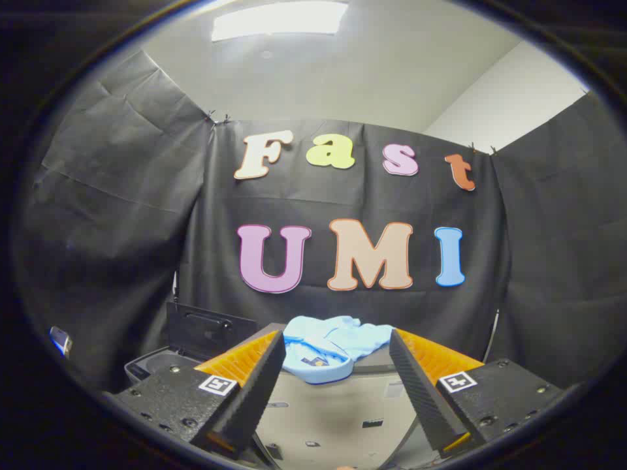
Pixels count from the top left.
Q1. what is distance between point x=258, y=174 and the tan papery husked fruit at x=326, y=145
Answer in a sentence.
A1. I don't see any tan papery husked fruit in this image.

Q2. Point x=509, y=219 further away than point x=194, y=347? True or false?
A2. true

